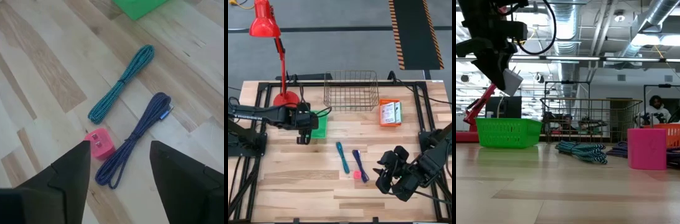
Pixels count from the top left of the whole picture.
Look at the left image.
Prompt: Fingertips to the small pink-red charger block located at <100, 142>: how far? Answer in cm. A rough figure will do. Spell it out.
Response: Sixteen centimetres

